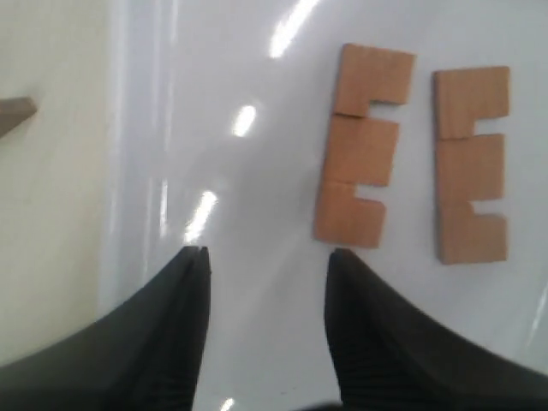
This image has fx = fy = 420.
The surface at (117,378) is how far from the camera?
5.5 centimeters.
From where this photo was taken, how far away is the surface at (152,181)?
16.2 centimeters.
The surface at (358,93) is how far from the camera?
15.3 centimeters.
need distance the surface at (276,272) to the surface at (152,181)
6.1 centimeters.
From the camera's point of view, is the surface at (276,272) more than 10 centimeters away?
Yes.
What's the camera's distance to the surface at (319,381)?
18.4 centimeters.
Camera distance of the surface at (352,116)?
15.6 centimeters.
Need depth of the surface at (192,155) from the camera.
16.0 centimeters.
